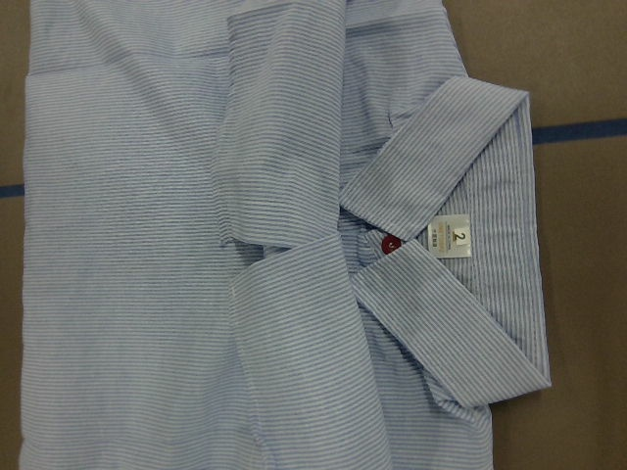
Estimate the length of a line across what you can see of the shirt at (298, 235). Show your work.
Real size ≈ 32.8 cm
Edges: (25, 235), (535, 235)
Size in the image = 535 − 25 = 510 px
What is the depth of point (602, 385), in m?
0.244
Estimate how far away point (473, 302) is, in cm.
24.6
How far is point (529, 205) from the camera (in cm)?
25.0
